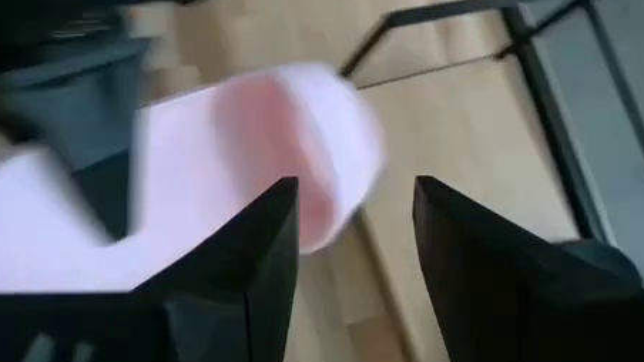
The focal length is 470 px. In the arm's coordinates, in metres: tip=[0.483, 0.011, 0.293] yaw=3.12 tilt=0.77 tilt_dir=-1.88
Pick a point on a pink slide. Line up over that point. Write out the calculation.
Pink slide: at (279, 123)
Where the gripper would land: (236, 268)
Offset right in the image ≈ -0.005 m, ignoring height (the point only appears right of the landing spot because of the viewpoint)
Offset up in the image ≈ 0.050 m
Image right, in the arm's axes = (cos(yaw), sin(yaw)) = (cos(3.12), sin(3.12)) = (-1.000, 0.022)
Image up, in the arm's axes = (-sin(yaw), cos(yaw)) = (-0.022, -1.000)
Move = offset right * image right + offset up * image up = -0.005 * (-1.000, 0.022) + 0.050 * (-0.022, -1.000) = (0.004, -0.050) m
New position = tip + move = (0.483, 0.011) + (0.004, -0.050) = (0.487, -0.039) m
Distance to move = sqrt(0.004^2 + (-0.050)^2) = 0.050 m
Lined up already (within 0.02 m)? 0.050 >= 0.02, so no
